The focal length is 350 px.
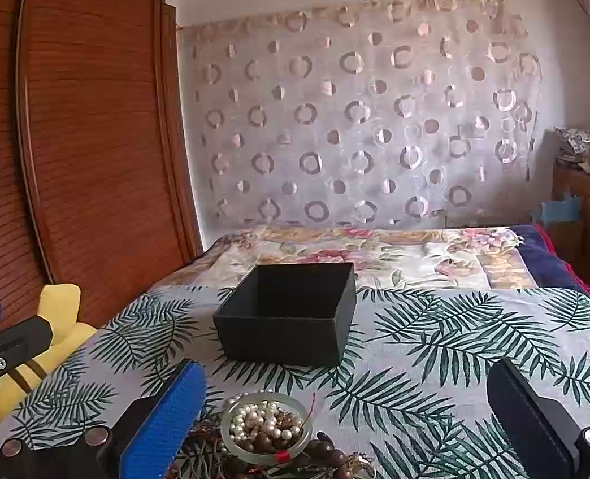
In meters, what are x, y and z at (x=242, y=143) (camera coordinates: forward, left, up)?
(2.278, 0.366, 0.648)

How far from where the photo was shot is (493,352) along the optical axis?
29.0 cm

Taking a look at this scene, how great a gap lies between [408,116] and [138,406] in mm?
2143

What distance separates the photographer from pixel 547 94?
1602 millimetres

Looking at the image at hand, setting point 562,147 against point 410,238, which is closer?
point 410,238

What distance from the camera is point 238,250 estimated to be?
1.437 metres

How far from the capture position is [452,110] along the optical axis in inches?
72.54

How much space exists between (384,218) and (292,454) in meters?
2.076

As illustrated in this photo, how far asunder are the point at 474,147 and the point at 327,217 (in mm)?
1045

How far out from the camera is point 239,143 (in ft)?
7.489

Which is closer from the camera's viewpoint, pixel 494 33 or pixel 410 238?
pixel 410 238

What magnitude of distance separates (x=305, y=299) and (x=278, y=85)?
77.76 inches

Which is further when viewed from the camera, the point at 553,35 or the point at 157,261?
the point at 553,35

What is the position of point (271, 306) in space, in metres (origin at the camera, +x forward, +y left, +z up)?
(0.446, 0.031, -0.086)

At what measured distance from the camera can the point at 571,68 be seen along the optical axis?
4.869 ft

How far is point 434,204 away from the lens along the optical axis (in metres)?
2.059

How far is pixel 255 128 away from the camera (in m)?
2.221
